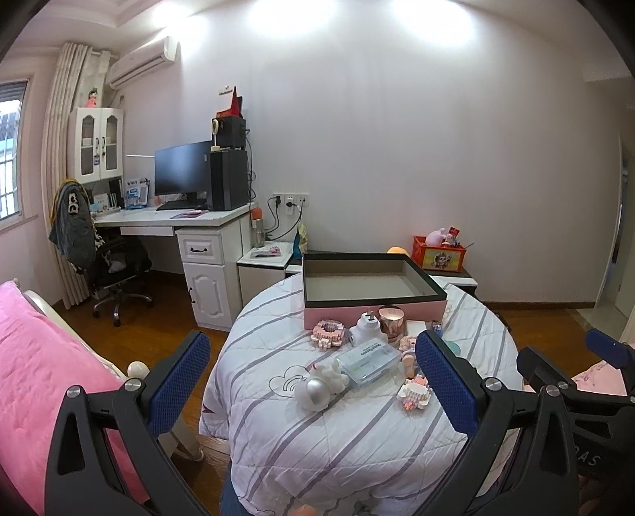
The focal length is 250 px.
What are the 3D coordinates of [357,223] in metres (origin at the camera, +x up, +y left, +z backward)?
(0.238, -0.271, -1.660)

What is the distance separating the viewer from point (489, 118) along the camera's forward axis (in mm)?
1250

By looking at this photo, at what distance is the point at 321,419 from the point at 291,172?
5.128ft

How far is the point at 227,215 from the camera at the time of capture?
4.253 ft

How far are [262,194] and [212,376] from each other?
147.7cm

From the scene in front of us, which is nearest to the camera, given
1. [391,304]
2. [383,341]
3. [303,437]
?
[303,437]

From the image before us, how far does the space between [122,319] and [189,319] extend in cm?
60.2

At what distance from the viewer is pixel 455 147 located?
138.1 cm

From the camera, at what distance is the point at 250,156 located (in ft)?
5.212

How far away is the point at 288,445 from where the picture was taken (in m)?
0.227

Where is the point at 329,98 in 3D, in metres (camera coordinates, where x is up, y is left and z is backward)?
(1.048, -0.089, -1.390)

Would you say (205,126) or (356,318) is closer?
(356,318)

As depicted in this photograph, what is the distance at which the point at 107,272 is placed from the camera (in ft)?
4.137

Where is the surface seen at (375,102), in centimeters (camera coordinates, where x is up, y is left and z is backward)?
(102.0, -38.5, -136.0)

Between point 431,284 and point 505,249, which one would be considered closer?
point 431,284

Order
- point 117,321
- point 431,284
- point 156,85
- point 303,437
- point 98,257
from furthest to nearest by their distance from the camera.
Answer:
point 156,85 → point 117,321 → point 98,257 → point 431,284 → point 303,437

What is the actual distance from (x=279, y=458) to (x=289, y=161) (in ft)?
5.337

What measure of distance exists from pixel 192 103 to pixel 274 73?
69.8 centimetres

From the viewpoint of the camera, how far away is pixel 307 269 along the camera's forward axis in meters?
0.642

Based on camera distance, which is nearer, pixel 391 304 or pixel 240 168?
pixel 391 304

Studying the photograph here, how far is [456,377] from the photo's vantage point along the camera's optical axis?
0.232 ft

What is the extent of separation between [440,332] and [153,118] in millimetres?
2435

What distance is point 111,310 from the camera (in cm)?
148.2
